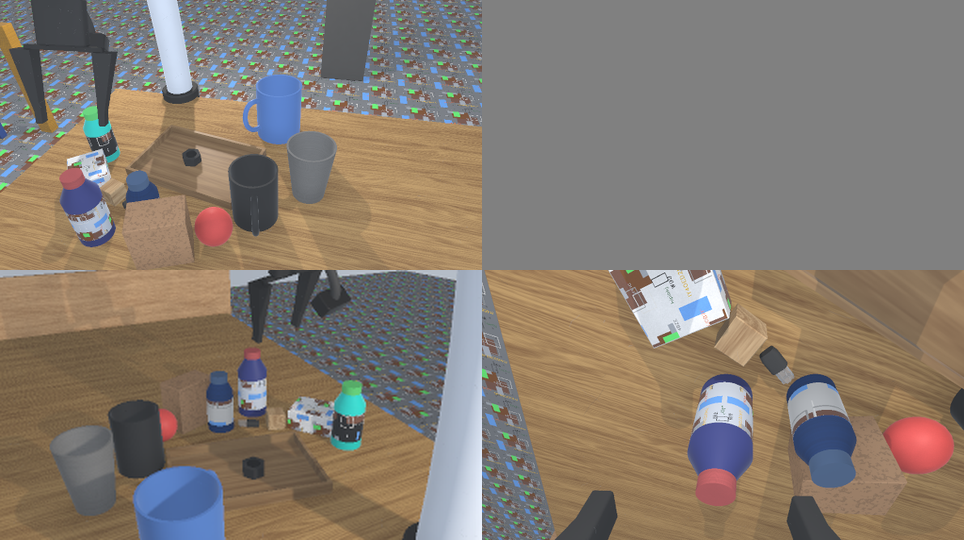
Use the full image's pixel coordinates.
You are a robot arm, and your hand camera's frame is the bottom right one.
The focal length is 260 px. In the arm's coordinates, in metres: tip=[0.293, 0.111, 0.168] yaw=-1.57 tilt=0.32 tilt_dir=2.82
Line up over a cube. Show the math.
Cube: at (741, 335)
Spot straight below the gripper: (726, 342)
Error right in the picture ≈ 0.012 m
Error up in the picture ≈ 0.020 m
Picture right, in the arm's axes = (cos(yaw), sin(yaw)) = (cos(-1.57), sin(-1.57)) = (0.001, -1.000)
Picture up, in the arm's axes = (-sin(yaw), cos(yaw)) = (1.000, 0.001)
Move = error right × picture right + error up × picture up = 0.012 × (0.001, -1.000) + 0.020 × (1.000, 0.001) = (0.020, -0.012) m
New position = tip + move = (0.293, 0.111) + (0.020, -0.012) = (0.313, 0.099) m
Distance to move = √(0.020² + (-0.012)²) = 0.023 m
Lined up before the move (within 0.02 m)? 0.023 ≥ 0.02, so no
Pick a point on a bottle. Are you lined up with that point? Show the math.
Bottle: at (722, 438)
Spot straight below the gripper: (726, 342)
Error right in the picture ≈ 0.005 m
Error up in the picture ≈ -0.034 m
Picture right, in the arm's axes = (cos(yaw), sin(yaw)) = (cos(-1.57), sin(-1.57)) = (0.001, -1.000)
Picture up, in the arm's axes = (-sin(yaw), cos(yaw)) = (1.000, 0.001)
Move = error right × picture right + error up × picture up = 0.005 × (0.001, -1.000) + (-0.034) × (1.000, 0.001) = (-0.034, -0.005) m
New position = tip + move = (0.293, 0.111) + (-0.034, -0.005) = (0.259, 0.106) m
Distance to move = √((-0.034)² + (-0.005)²) = 0.034 m
Lined up (within 0.02 m)? 0.034 ≥ 0.02, so no
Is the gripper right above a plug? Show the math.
Plug: at (776, 364)
Spot straight below the gripper: (726, 342)
Error right in the picture ≈ 0.046 m
Error up in the picture ≈ -0.012 m
Picture right, in the arm's axes = (cos(yaw), sin(yaw)) = (cos(-1.57), sin(-1.57)) = (0.001, -1.000)
Picture up, in the arm's axes = (-sin(yaw), cos(yaw)) = (1.000, 0.001)
Move = error right × picture right + error up × picture up = 0.046 × (0.001, -1.000) + (-0.012) × (1.000, 0.001) = (-0.012, -0.046) m
New position = tip + move = (0.293, 0.111) + (-0.012, -0.046) = (0.281, 0.065) m
Distance to move = √((-0.012)² + (-0.046)²) = 0.048 m
Lined up (within 0.02 m)? 0.048 ≥ 0.02, so no
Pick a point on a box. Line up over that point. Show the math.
Box: at (669, 287)
Spot straight below the gripper: (726, 342)
Error right in the picture ≈ -0.041 m
Error up in the picture ≈ 0.053 m
Picture right, in the arm's axes = (cos(yaw), sin(yaw)) = (cos(-1.57), sin(-1.57)) = (0.001, -1.000)
Picture up, in the arm's axes = (-sin(yaw), cos(yaw)) = (1.000, 0.001)
Move = error right × picture right + error up × picture up = -0.041 × (0.001, -1.000) + 0.053 × (1.000, 0.001) = (0.053, 0.041) m
New position = tip + move = (0.293, 0.111) + (0.053, 0.041) = (0.346, 0.152) m
Distance to move = √(0.053² + 0.041²) = 0.067 m
Lined up before the move (within 0.02 m)? 0.067 ≥ 0.02, so no
